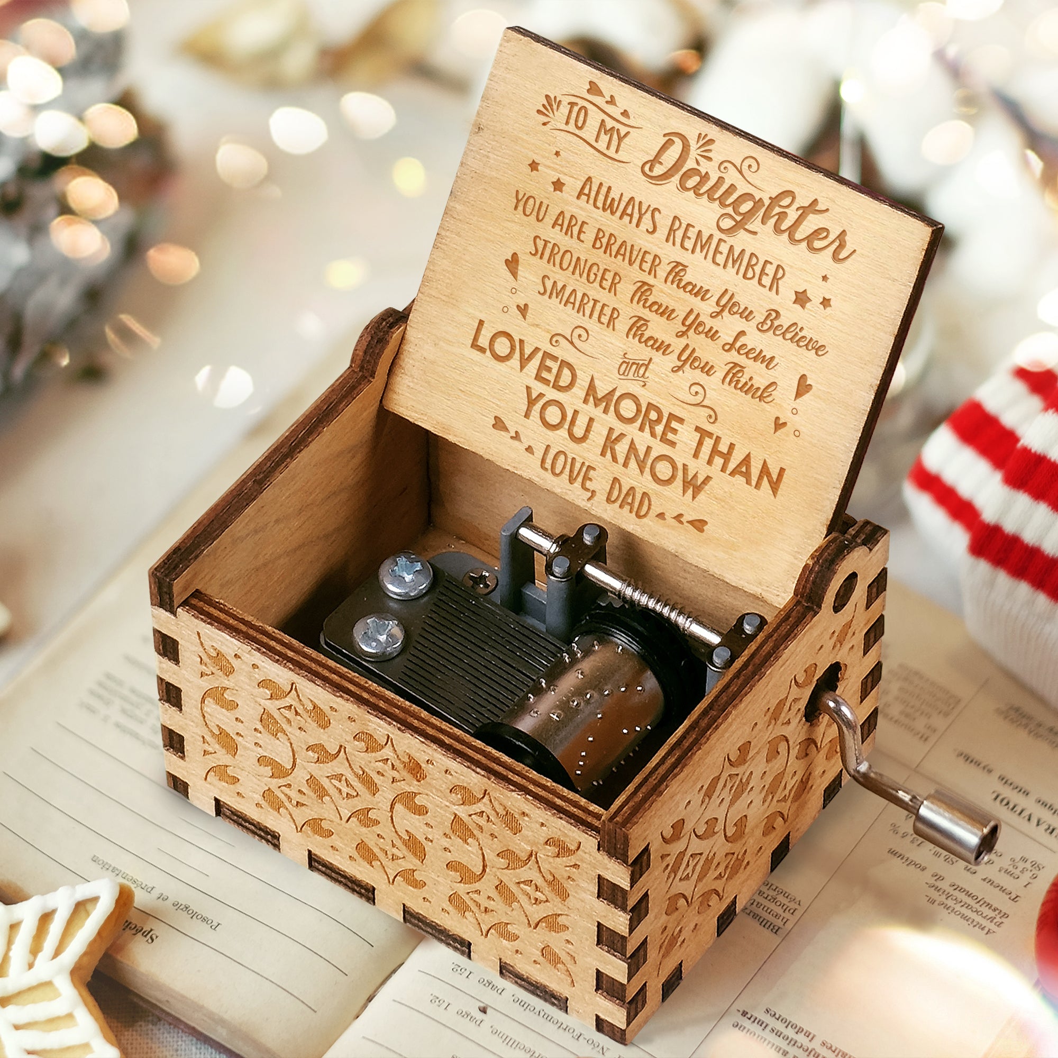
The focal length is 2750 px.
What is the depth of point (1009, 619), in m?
0.323
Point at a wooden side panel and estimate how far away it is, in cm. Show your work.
Pixel: (748, 771)
Edges: (612, 1033), (883, 530)
Apparent size = sqrt((883 - 612)^2 + (1033 - 530)^2) = 571 px
True size: about 5.9 cm
Depth = focal length * true size / apparent size = 2750 * 5.9 / 571 = 28.4 cm
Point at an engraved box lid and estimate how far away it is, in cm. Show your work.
Pixel: (659, 316)
Edges: (464, 151), (854, 477)
Apparent size = sqrt((854 - 464)^2 + (477 - 151)^2) = 508 px
True size: about 5.4 cm
Depth = focal length * true size / apparent size = 2750 * 5.4 / 508 = 29.2 cm
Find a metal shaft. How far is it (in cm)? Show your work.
Pixel: (624, 587)
Edges: (518, 528), (719, 640)
Apparent size = sqrt((719 - 518)^2 + (640 - 528)^2) = 230 px
True size: about 2.5 cm
Depth = focal length * true size / apparent size = 2750 * 2.5 / 230 = 29.9 cm
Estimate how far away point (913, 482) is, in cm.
34.4
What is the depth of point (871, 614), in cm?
29.7
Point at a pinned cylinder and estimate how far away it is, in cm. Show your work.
Pixel: (599, 698)
Edges: (516, 759), (679, 637)
Apparent size = sqrt((679 - 516)^2 + (759 - 637)^2) = 204 px
True size: about 2.2 cm
Depth = focal length * true size / apparent size = 2750 * 2.2 / 204 = 29.7 cm
